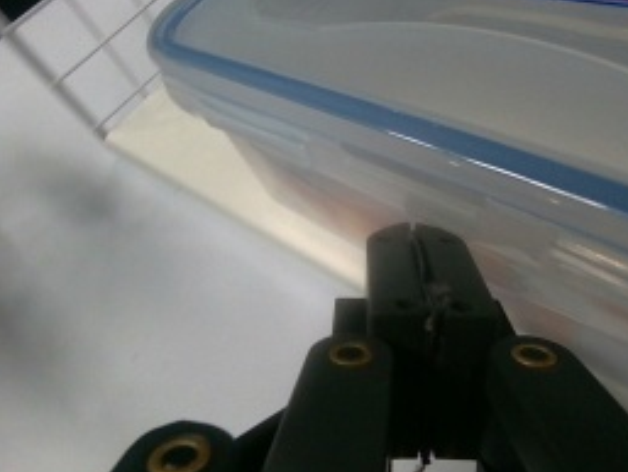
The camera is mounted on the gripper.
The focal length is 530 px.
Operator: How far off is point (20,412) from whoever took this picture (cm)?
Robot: Estimated at 19 centimeters.
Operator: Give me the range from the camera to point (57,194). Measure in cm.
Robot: Somewhere near 27 centimeters.
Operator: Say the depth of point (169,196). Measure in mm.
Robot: The depth is 237 millimeters.
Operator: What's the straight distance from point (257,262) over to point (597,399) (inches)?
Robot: About 6 inches.
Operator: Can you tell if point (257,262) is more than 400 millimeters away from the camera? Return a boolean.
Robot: False
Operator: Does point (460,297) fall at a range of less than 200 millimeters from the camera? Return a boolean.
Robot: True
